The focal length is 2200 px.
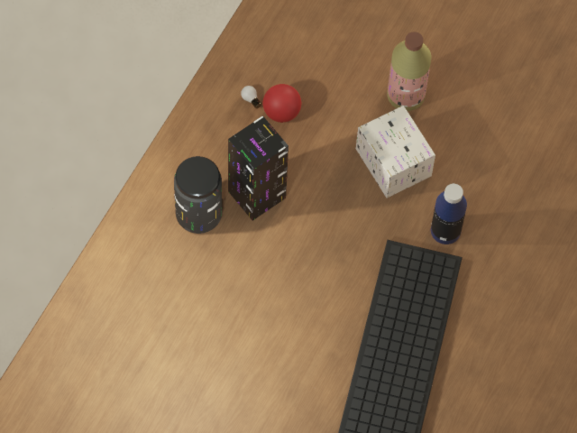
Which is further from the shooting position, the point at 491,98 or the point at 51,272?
the point at 51,272

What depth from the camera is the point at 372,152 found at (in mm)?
3724

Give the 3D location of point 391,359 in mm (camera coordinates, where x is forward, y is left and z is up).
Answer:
(3625, -170, -235)

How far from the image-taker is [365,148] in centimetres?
375.1

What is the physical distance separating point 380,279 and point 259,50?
49.0 cm

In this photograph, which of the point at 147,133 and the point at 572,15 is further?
the point at 147,133

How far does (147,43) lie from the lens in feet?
15.054

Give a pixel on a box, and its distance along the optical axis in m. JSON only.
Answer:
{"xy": [395, 152], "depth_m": 3.716}

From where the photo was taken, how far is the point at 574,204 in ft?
12.379

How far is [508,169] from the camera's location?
379.9cm

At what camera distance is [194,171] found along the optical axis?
11.872ft

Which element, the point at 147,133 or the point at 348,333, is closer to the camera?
the point at 348,333

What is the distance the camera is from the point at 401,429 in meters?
3.573

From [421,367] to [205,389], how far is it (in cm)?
35.7

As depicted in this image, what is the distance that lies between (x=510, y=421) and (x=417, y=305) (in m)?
0.248

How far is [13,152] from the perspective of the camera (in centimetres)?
447.4

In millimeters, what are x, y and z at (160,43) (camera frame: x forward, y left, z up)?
(4589, 267, 359)

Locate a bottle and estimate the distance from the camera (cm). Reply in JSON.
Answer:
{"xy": [449, 215], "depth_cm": 363.7}

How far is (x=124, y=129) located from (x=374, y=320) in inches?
40.69
